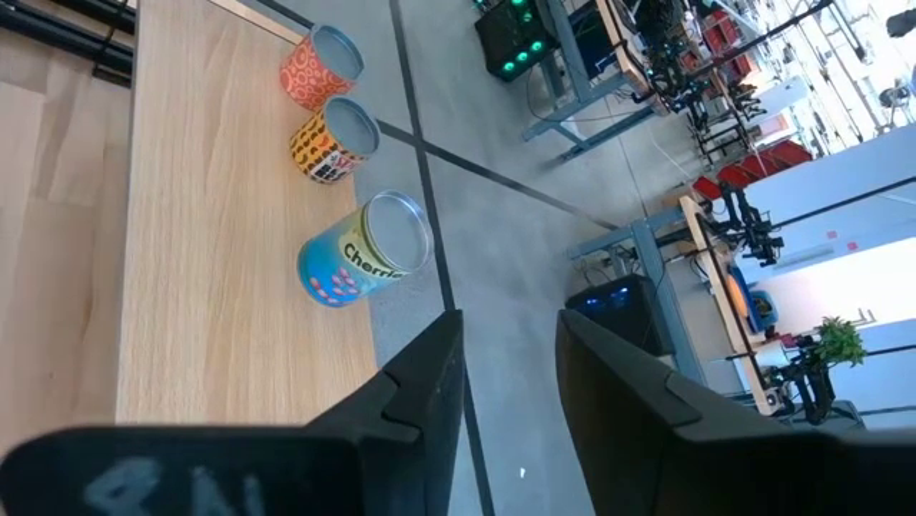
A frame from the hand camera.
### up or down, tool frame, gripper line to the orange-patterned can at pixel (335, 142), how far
The TCP, moving up or down in the tool frame to center on the orange-patterned can at pixel (335, 142), needs to go 0.6 centimeters up.

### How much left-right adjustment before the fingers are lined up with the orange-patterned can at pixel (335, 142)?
With respect to the gripper tips, the lateral displacement of the orange-patterned can at pixel (335, 142) is 11.9 centimeters left.

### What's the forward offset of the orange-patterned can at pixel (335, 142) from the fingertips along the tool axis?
The orange-patterned can at pixel (335, 142) lies ahead of the gripper tips, along the gripper axis, by 31.4 centimeters.

